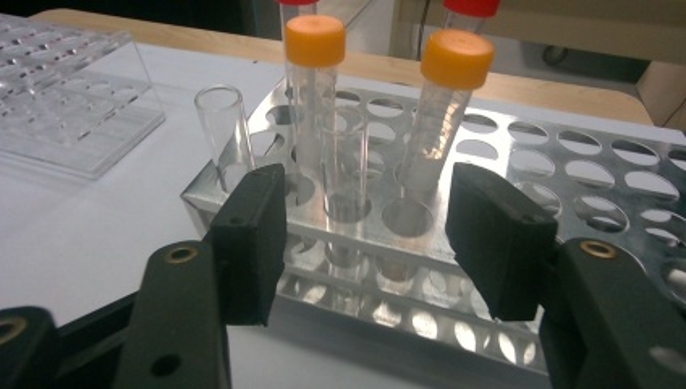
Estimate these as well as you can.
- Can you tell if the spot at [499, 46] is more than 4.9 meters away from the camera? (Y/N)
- N
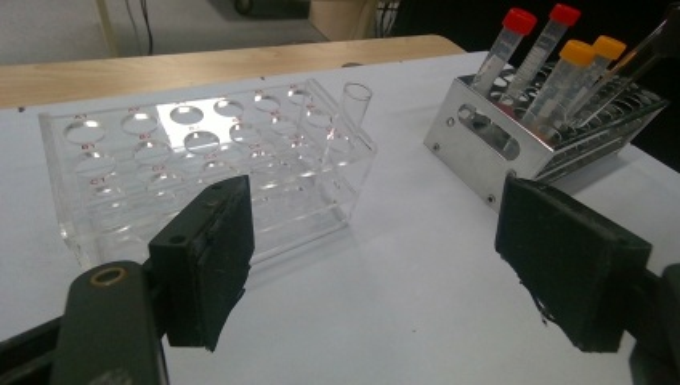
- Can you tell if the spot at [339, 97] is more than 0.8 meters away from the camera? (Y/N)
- N
